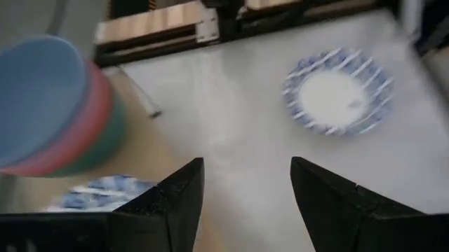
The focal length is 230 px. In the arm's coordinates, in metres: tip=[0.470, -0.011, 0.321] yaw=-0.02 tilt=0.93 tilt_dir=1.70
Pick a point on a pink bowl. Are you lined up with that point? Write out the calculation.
Pink bowl: at (64, 150)
Spot straight below the gripper: (271, 240)
Gap right in the image ≈ -0.190 m
Gap up in the image ≈ 0.059 m
Image right, in the arm's axes = (cos(yaw), sin(yaw)) = (cos(-0.02), sin(-0.02)) = (1.000, -0.020)
Image up, in the arm's axes = (-sin(yaw), cos(yaw)) = (0.020, 1.000)
Move = gap right × image right + gap up × image up = -0.190 × (1.000, -0.020) + 0.059 × (0.020, 1.000) = (-0.189, 0.063) m
New position = tip + move = (0.470, -0.011) + (-0.189, 0.063) = (0.281, 0.052) m
Length of the move = √((-0.189)² + 0.063²) = 0.199 m
Lined up (within 0.02 m)? 0.199 ≥ 0.02, so no
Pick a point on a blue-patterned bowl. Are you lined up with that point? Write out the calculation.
Blue-patterned bowl: at (337, 87)
Spot straight below the gripper: (271, 240)
Gap right in the image ≈ 0.164 m
Gap up in the image ≈ 0.276 m
Image right, in the arm's axes = (cos(yaw), sin(yaw)) = (cos(-0.02), sin(-0.02)) = (1.000, -0.020)
Image up, in the arm's axes = (-sin(yaw), cos(yaw)) = (0.020, 1.000)
Move = gap right × image right + gap up × image up = 0.164 × (1.000, -0.020) + 0.276 × (0.020, 1.000) = (0.170, 0.273) m
New position = tip + move = (0.470, -0.011) + (0.170, 0.273) = (0.640, 0.262) m
Length of the move = √(0.170² + 0.273²) = 0.322 m
Lined up (within 0.02 m)? 0.322 ≥ 0.02, so no
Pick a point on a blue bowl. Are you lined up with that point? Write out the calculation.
Blue bowl: at (44, 77)
Spot straight below the gripper: (271, 240)
Gap right in the image ≈ -0.261 m
Gap up in the image ≈ 0.167 m
Image right, in the arm's axes = (cos(yaw), sin(yaw)) = (cos(-0.02), sin(-0.02)) = (1.000, -0.020)
Image up, in the arm's axes = (-sin(yaw), cos(yaw)) = (0.020, 1.000)
Move = gap right × image right + gap up × image up = -0.261 × (1.000, -0.020) + 0.167 × (0.020, 1.000) = (-0.258, 0.172) m
New position = tip + move = (0.470, -0.011) + (-0.258, 0.172) = (0.212, 0.161) m
Length of the move = √((-0.258)² + 0.172²) = 0.310 m
Lined up (within 0.02 m)? 0.310 ≥ 0.02, so no
